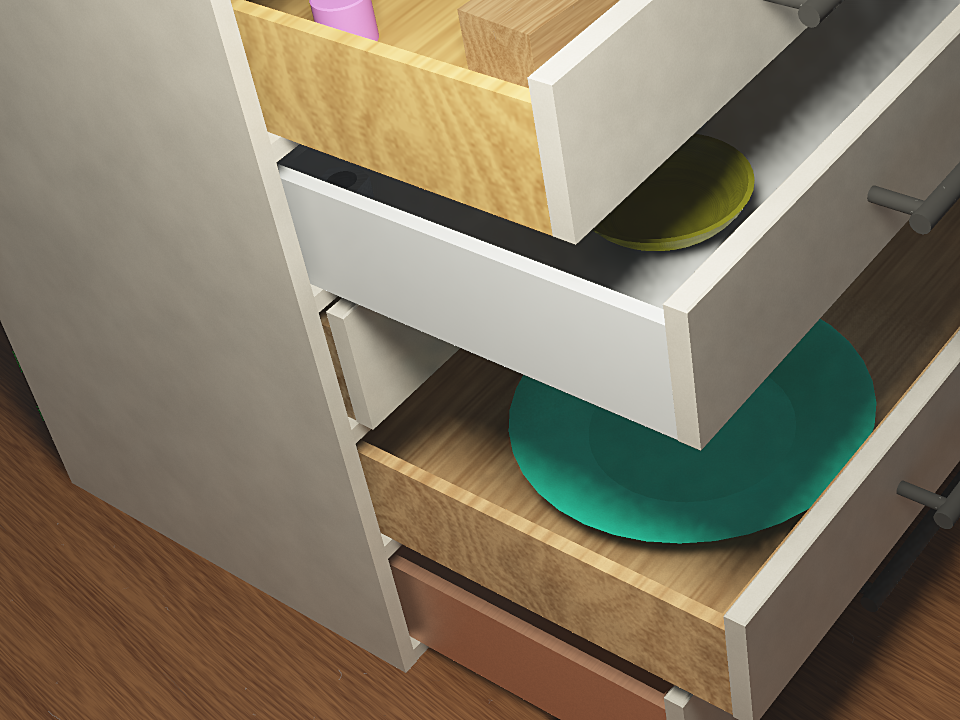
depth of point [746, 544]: 96.2 cm
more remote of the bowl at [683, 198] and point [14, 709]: point [14, 709]
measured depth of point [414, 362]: 94.9 cm
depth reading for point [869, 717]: 99.4 cm
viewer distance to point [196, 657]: 110.4 cm
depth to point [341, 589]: 105.5 cm
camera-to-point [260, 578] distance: 112.6 cm
